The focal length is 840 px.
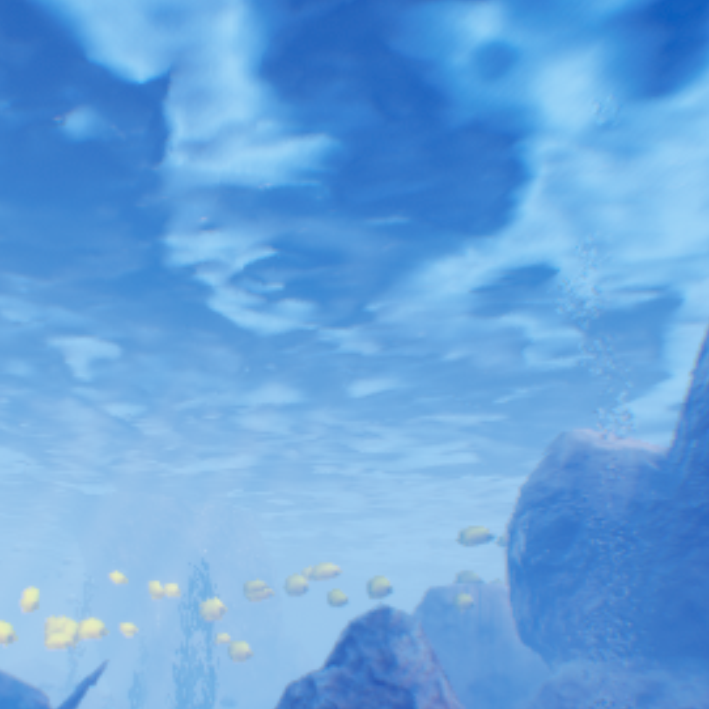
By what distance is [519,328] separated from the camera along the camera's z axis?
21.9 meters

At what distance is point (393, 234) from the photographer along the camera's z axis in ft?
57.2

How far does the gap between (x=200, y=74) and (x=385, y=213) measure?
4.93 meters

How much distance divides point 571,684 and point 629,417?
1746 cm

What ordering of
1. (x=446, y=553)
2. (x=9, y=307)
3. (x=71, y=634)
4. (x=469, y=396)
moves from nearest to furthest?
(x=71, y=634) < (x=9, y=307) < (x=469, y=396) < (x=446, y=553)

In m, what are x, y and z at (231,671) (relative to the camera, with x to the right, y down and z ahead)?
(-6.36, 16.50, 41.15)

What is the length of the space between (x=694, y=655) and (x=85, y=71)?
1218 cm

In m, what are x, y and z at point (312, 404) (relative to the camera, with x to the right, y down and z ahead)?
(-1.49, 1.74, 27.61)

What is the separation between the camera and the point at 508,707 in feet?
54.2

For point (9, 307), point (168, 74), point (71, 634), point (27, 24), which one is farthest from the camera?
point (9, 307)

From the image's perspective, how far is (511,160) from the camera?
15.3m

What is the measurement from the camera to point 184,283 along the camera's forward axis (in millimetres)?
19227

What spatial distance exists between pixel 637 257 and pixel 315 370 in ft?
30.4

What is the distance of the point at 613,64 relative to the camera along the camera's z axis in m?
13.2

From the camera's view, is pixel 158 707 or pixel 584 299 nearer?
pixel 584 299

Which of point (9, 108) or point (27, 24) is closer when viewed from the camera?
point (27, 24)

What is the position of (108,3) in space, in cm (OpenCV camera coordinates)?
(-331, -450, 1155)

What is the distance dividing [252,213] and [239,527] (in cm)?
3120

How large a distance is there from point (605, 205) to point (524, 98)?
3.67m

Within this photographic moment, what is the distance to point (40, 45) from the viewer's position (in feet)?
39.9

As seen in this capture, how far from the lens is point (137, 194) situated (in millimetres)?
15767

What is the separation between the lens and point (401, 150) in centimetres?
1487
